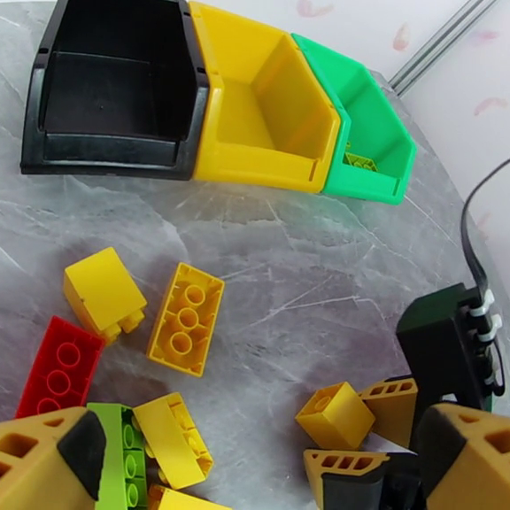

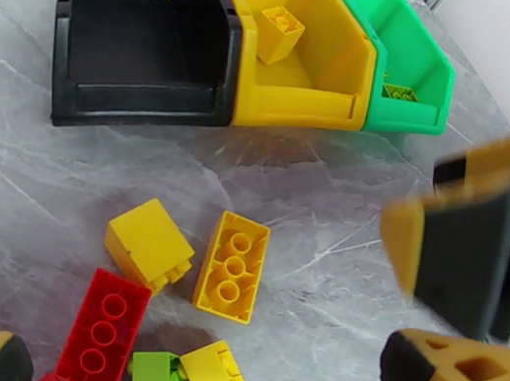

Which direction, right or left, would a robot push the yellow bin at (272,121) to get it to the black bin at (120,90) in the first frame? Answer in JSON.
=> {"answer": "left"}
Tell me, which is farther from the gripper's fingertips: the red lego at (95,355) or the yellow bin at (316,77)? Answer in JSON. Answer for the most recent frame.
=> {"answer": "yellow bin"}
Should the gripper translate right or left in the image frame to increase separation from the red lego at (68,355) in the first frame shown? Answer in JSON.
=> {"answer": "right"}
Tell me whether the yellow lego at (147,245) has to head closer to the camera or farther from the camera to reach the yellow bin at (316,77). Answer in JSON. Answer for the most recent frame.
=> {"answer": "farther"}
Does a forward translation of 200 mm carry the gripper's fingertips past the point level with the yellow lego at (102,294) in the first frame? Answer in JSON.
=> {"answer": true}
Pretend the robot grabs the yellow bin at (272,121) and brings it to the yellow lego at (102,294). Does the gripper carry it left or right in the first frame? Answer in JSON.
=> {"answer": "left"}
